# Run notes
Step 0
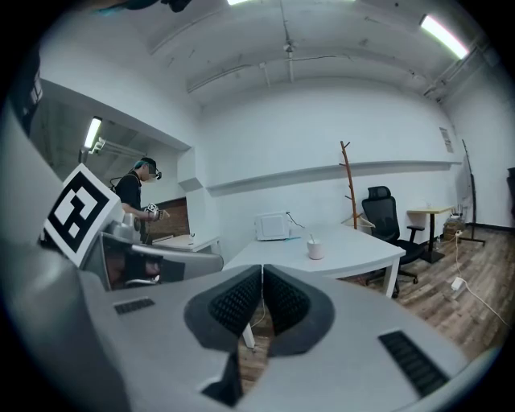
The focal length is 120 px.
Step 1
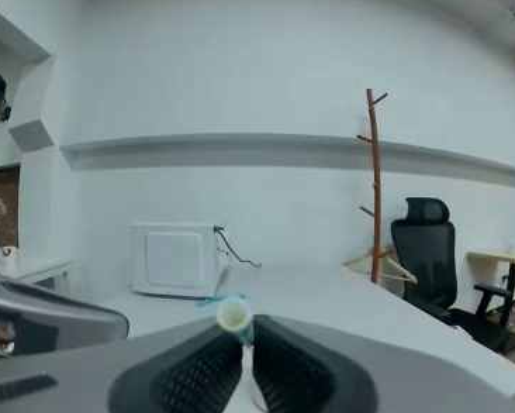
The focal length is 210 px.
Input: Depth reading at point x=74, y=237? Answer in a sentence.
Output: The distance from the camera to point x=74, y=237 is 1.19 metres.
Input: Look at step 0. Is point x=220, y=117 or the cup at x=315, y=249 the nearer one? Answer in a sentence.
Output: Point x=220, y=117 and the cup at x=315, y=249 differ in depth, and the closer of them is the cup at x=315, y=249.
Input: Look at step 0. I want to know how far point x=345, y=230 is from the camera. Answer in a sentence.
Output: The estimated depth of point x=345, y=230 from the camera is 1.06 metres.
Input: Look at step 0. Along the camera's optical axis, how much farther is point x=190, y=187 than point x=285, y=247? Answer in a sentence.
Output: The range offset of point x=190, y=187 beyond point x=285, y=247 is 0.96 metres.
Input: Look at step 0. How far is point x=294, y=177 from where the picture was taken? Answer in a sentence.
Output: Along the camera's viewing axis, point x=294, y=177 is 1.62 metres out.
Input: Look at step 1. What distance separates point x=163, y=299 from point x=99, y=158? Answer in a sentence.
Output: As the crow flies, point x=163, y=299 to point x=99, y=158 is 1.17 metres.
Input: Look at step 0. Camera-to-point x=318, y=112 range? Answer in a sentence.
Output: The scene depth at point x=318, y=112 is 1.40 metres.
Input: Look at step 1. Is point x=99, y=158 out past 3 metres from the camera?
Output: no
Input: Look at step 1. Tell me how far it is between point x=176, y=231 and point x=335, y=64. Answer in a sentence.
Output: Taking depth into account, point x=176, y=231 and point x=335, y=64 are 1.39 metres apart.
